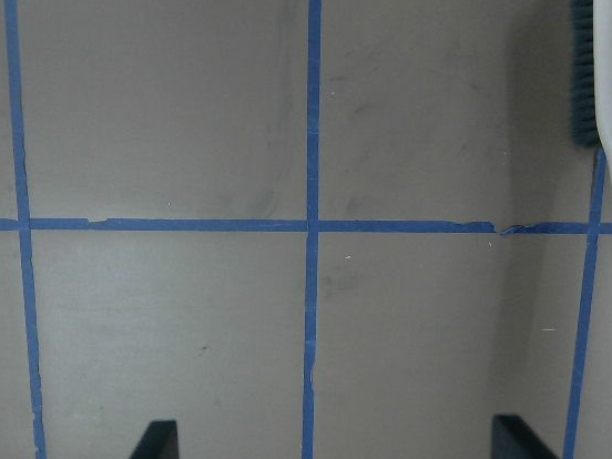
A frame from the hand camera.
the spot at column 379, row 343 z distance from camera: 45.3 centimetres.
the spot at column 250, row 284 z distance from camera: 44.4 centimetres.
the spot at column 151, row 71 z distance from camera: 41.6 centimetres.
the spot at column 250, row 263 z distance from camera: 44.1 centimetres.
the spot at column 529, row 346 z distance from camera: 45.5 centimetres.
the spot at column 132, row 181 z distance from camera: 42.9 centimetres.
